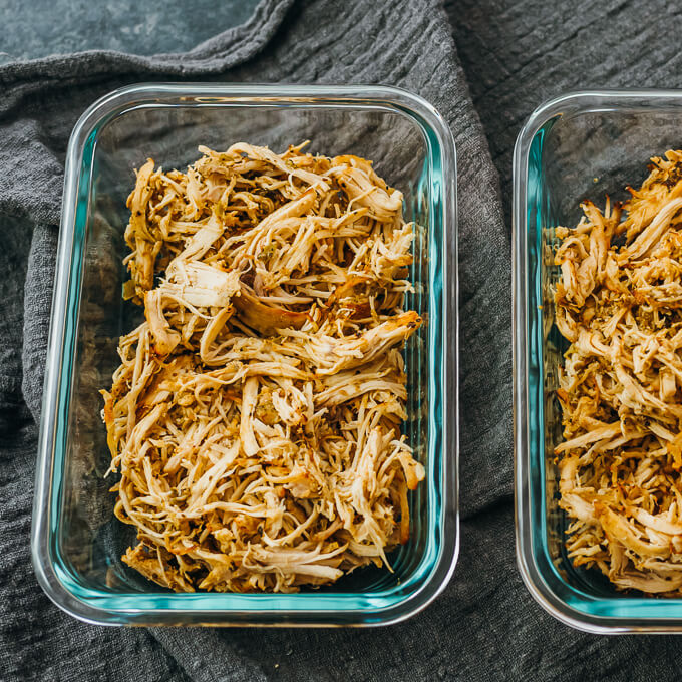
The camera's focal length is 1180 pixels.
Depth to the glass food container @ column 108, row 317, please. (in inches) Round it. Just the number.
18
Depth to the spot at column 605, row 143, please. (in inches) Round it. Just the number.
18
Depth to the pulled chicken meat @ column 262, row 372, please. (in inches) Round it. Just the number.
17
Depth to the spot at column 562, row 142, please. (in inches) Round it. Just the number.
18
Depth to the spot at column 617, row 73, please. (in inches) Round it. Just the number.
20
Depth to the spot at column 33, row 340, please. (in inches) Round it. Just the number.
19
